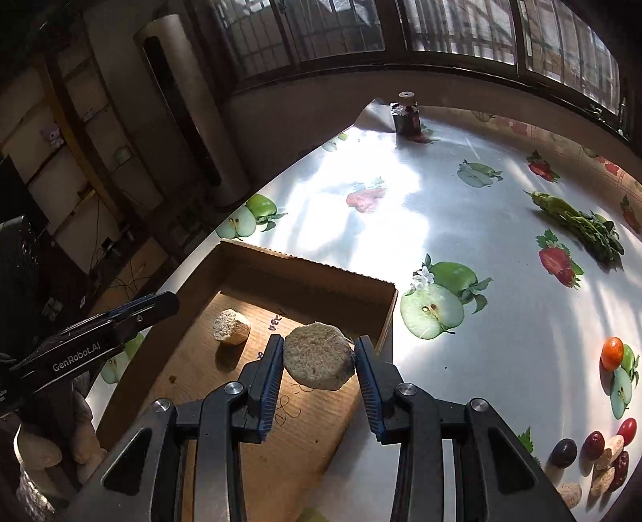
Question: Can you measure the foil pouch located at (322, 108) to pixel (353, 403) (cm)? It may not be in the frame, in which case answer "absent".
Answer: absent

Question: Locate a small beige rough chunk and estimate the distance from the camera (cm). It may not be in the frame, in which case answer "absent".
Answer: (230, 326), 20.8 cm

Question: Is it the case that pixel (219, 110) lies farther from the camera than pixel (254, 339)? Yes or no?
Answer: yes

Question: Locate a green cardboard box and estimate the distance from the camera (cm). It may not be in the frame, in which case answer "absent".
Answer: absent

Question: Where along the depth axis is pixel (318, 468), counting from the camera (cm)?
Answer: 14.2

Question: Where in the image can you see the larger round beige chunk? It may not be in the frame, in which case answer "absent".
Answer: (318, 357)

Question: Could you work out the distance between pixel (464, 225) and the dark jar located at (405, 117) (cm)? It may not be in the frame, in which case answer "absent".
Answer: 30.3

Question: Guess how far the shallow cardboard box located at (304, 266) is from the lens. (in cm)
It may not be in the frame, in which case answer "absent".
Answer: 22.5

